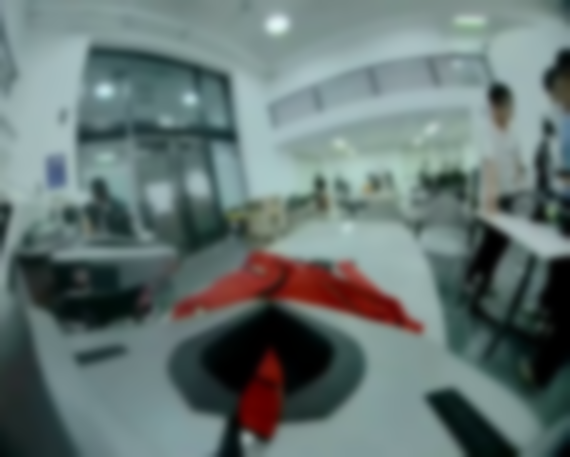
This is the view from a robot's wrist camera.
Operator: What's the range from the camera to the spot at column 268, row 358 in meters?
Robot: 0.21 m
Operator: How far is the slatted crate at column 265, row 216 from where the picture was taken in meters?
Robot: 2.75 m
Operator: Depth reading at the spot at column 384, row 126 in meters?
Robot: 3.31 m
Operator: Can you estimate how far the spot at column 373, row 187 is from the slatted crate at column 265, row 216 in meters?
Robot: 3.59 m
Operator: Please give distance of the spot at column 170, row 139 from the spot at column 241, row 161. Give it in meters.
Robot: 1.74 m
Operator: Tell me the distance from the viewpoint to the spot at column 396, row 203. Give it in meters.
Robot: 1.37 m
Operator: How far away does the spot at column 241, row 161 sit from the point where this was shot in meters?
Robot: 3.75 m
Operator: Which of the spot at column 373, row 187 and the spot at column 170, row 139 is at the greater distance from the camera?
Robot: the spot at column 373, row 187
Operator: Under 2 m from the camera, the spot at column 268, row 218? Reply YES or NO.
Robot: NO
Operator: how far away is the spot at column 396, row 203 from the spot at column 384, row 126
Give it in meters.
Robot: 3.34 m
